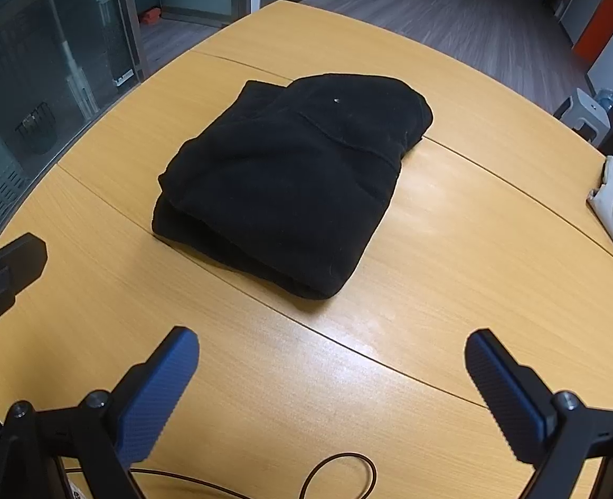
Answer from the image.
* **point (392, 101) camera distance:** 47.8 cm
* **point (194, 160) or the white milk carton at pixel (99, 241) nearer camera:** no white milk carton visible
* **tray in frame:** N
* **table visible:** Y
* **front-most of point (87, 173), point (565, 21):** point (87, 173)
